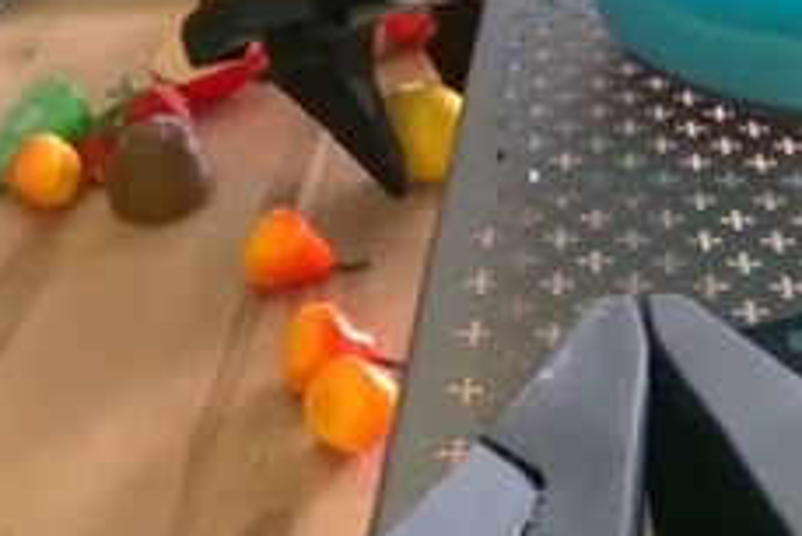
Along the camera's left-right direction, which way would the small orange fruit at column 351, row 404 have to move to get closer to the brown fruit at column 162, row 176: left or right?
left
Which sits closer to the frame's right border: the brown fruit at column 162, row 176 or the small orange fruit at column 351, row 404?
the small orange fruit
